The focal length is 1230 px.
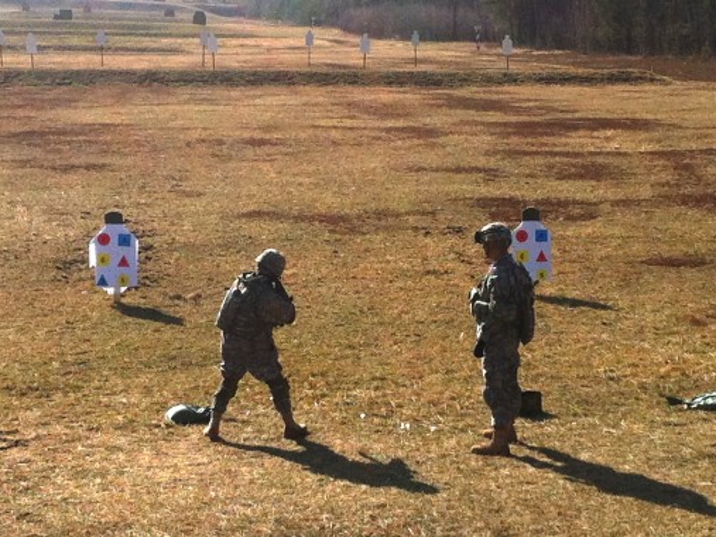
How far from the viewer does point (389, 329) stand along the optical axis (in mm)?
14433

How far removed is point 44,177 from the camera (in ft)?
85.6

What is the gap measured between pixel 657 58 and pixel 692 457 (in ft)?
219

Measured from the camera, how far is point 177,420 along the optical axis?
427 inches

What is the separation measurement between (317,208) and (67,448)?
42.5ft

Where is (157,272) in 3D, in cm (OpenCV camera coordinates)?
(-285, 5, 1752)

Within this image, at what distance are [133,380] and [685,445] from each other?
18.3 feet

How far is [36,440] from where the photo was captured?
10.3m

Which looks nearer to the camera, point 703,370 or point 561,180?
point 703,370

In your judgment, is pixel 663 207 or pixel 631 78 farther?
pixel 631 78

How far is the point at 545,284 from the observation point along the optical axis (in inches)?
654

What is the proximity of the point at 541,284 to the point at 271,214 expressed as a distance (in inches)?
266

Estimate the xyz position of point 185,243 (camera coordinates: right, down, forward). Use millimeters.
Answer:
(-2696, -387, 19284)

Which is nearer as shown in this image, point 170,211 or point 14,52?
point 170,211

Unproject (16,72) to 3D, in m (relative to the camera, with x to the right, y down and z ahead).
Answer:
(-14.92, -8.54, 53.97)

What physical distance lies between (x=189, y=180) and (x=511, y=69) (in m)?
37.1

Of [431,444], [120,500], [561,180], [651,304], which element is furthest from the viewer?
[561,180]

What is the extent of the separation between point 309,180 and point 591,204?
20.5ft

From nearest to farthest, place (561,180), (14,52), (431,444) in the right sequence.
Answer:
(431,444) → (561,180) → (14,52)

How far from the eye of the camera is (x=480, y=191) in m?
24.3

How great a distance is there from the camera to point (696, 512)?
8.05m

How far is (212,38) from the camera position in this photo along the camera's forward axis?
196 feet

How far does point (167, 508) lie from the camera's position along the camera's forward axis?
8.17 meters
